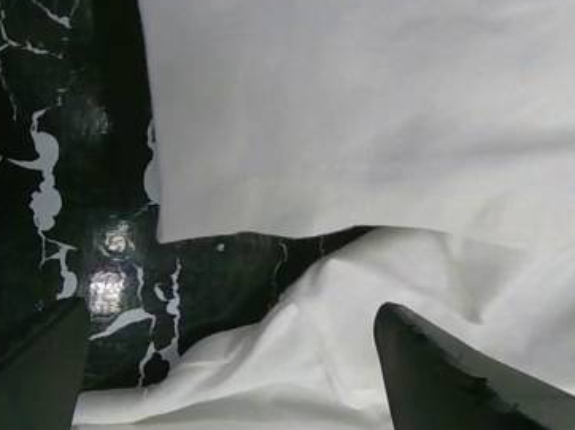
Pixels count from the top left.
Input: The surface at (150, 132) from the surface at (355, 265), distance?
Output: 0.078 m.
Input: Which is closest to the camera between the surface at (355, 265) and the surface at (567, 341)?
Output: The surface at (355, 265).
Input: In this picture, how far from the camera is the surface at (412, 137)?
Output: 0.170 m.
Input: Tell me how far into the scene the surface at (227, 184) sits, measured from the camera.
Output: 0.167 m.
Input: What distance separates the surface at (567, 341) from the surface at (227, 184)?
Output: 0.189 m.
